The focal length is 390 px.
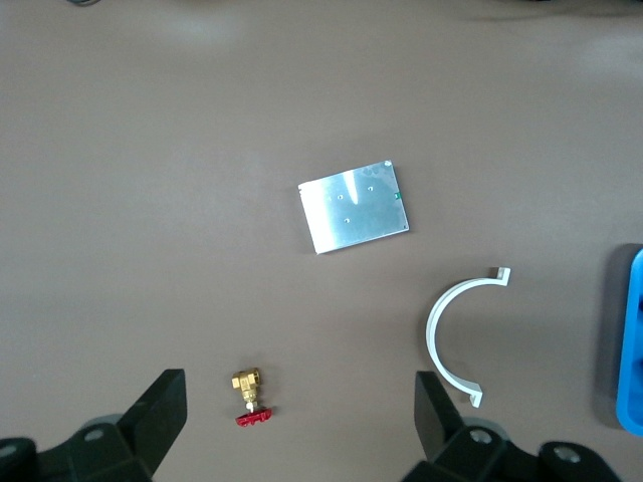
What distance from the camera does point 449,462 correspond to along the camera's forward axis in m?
0.093

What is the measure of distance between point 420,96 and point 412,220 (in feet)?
0.581

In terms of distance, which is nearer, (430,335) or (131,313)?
(430,335)

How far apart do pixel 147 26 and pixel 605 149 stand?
2.251ft

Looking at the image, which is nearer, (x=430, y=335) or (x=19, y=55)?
(x=430, y=335)

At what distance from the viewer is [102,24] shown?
57.8cm

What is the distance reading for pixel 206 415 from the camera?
1.928 ft

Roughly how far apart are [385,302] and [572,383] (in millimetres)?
291

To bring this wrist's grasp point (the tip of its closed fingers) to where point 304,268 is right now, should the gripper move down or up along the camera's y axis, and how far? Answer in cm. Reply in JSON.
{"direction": "up", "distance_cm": 2.8}

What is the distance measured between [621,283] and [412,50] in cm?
44.4

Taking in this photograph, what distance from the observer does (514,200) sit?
55.1 centimetres

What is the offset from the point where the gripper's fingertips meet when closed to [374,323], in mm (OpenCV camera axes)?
(83, 52, 404)

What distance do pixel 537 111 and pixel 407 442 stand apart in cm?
51.2

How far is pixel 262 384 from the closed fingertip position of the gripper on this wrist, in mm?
449

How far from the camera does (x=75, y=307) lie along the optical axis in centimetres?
59.4

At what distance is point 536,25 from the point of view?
0.543m

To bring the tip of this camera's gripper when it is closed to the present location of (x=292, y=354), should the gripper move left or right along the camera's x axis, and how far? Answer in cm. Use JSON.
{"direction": "left", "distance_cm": 3.7}

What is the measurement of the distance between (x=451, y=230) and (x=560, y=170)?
6.83 inches

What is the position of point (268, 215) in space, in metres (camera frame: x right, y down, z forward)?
(-0.082, -0.044, 0.573)

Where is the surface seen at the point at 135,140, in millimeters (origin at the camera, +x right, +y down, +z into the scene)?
(-285, -158, 581)

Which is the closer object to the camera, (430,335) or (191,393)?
(430,335)

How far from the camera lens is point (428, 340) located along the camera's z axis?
1.788 ft

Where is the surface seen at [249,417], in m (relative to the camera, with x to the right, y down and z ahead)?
(-0.107, 0.246, 0.553)

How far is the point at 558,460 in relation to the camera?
0.093 metres

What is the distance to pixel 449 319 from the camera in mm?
562
